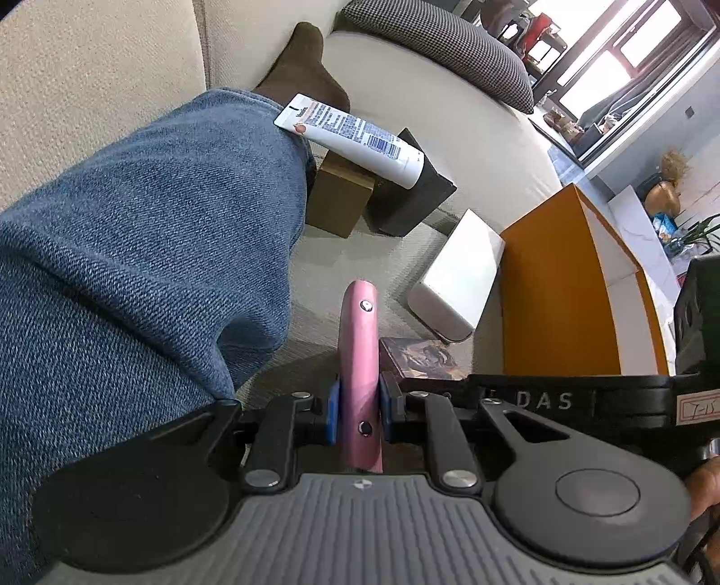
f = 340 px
Input: Nearer to camera: the checked cushion at (441, 50), or the brown sock at (302, 72)?
A: the brown sock
B: the checked cushion
Output: A: the brown sock
Input: Between the spot at pixel (393, 68) and the pink case at (359, 360), which is further from where the shot was taken?
A: the spot at pixel (393, 68)
B: the pink case at (359, 360)
Output: A: the spot at pixel (393, 68)
Input: What depth would a depth sensor at the camera report for the spot at pixel (327, 435)?
A: 20.7 centimetres
B: 4.7 centimetres
C: 9.9 centimetres
Output: C: 9.9 centimetres
Input: Please report the distance between the lens and the spot at pixel (560, 148).
A: 513.6 centimetres
B: 353.3 centimetres
C: 243.1 centimetres
D: 167.3 centimetres
Output: C: 243.1 centimetres
Input: Distance from camera: which is greater, the spot at pixel (329, 413) or the spot at pixel (319, 305)?
A: the spot at pixel (319, 305)
B: the spot at pixel (329, 413)
Output: A: the spot at pixel (319, 305)
Input: In terms of depth, which comes first from the camera: the spot at pixel (197, 333) or the spot at pixel (466, 240)?
A: the spot at pixel (197, 333)
B: the spot at pixel (466, 240)
Output: A: the spot at pixel (197, 333)
Input: Q: distance between the brown sock at (302, 72) and the checked cushion at (441, 50)?
A: 22.8 centimetres
B: 200.8 centimetres
C: 97.3 centimetres
D: 47.1 centimetres
Output: D: 47.1 centimetres
